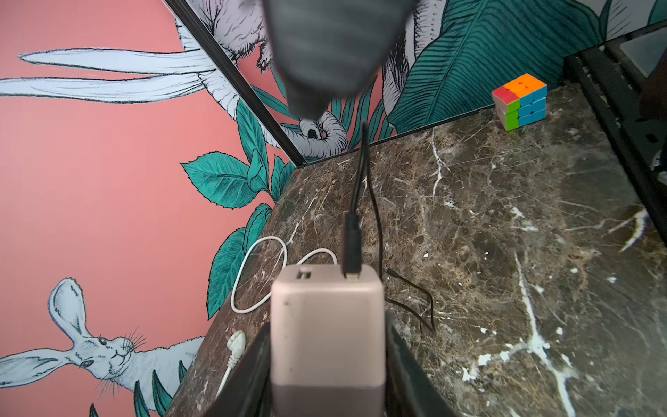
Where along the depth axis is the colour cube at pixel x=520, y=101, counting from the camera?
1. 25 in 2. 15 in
2

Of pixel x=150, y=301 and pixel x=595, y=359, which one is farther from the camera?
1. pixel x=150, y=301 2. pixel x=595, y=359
1

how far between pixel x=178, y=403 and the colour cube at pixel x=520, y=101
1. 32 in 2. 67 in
1

